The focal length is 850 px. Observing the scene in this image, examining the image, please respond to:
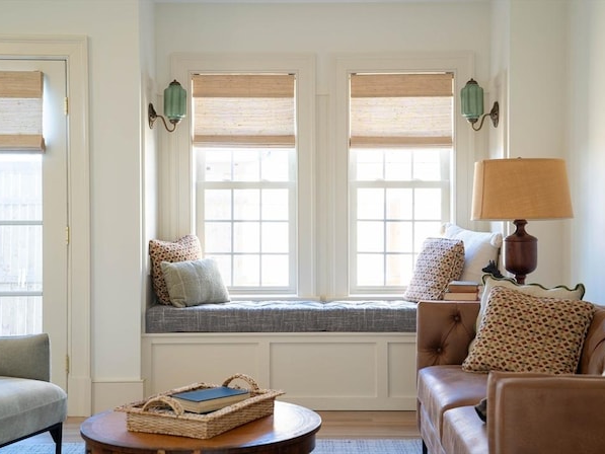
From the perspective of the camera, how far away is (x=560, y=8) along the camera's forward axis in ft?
16.0

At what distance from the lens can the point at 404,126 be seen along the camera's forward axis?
17.7 ft

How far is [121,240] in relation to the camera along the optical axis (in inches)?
190

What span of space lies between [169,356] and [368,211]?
159 centimetres

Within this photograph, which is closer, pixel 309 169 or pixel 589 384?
pixel 589 384

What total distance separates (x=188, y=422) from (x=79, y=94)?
8.74 ft

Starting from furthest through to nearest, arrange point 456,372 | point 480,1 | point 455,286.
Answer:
point 480,1
point 455,286
point 456,372

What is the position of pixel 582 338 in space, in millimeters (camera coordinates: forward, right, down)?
(3236, 1064, 426)

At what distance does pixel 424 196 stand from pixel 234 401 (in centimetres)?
291

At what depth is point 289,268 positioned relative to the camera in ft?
18.1

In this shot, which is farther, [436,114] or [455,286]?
[436,114]

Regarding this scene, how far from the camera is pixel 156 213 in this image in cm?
534

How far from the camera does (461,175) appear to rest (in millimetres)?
5380

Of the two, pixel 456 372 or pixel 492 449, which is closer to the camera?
pixel 492 449

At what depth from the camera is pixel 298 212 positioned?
5379 mm

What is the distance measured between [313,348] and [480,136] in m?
1.73

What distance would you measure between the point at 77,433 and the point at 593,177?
3.00 m

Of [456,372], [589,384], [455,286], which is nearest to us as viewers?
[589,384]

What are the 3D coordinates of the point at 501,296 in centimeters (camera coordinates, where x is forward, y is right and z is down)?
(348, 81, 28)

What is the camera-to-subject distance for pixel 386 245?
18.1 ft

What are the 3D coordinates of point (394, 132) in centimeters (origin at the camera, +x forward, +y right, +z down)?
(539, 59, -60)

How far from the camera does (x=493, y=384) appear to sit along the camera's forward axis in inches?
89.0

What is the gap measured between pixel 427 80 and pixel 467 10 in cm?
51
